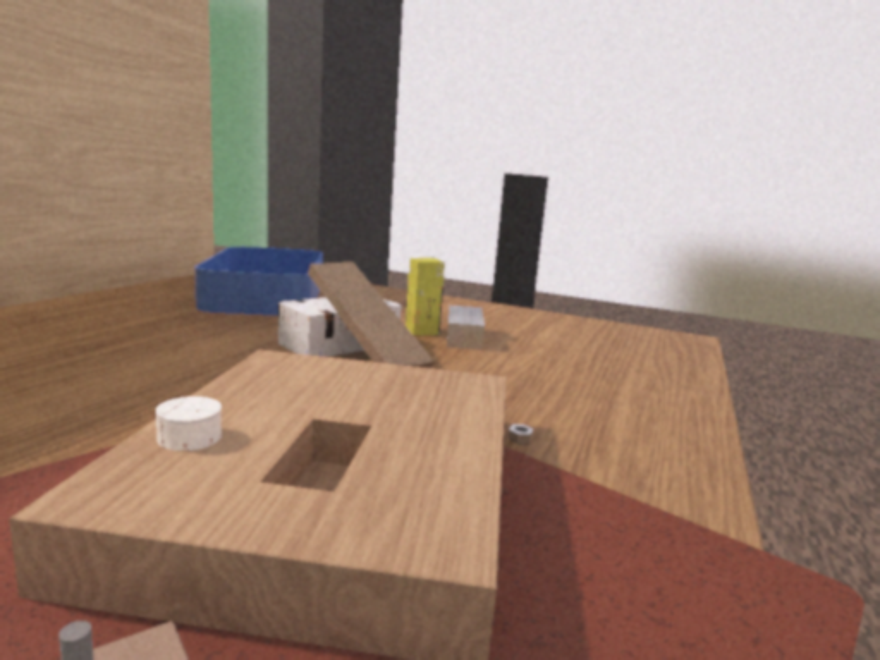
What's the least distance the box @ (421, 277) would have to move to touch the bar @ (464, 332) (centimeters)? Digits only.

0.8

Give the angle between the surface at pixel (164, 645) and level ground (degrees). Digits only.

0

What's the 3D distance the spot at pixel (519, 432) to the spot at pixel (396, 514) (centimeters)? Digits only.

15.4

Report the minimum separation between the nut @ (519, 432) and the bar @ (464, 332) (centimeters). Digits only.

17.9

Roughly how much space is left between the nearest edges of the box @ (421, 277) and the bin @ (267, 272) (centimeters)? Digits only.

10.8

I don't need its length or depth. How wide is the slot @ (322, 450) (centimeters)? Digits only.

3.0

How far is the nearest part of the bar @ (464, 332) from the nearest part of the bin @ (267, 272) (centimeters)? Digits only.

14.6

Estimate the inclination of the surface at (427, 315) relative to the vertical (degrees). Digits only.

0

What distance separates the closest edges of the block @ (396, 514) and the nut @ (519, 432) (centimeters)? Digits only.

0.5

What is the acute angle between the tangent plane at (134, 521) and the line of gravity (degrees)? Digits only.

90

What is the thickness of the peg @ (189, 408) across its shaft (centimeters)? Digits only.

2.6

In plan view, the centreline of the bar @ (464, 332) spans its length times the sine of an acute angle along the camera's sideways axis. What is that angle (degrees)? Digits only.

1

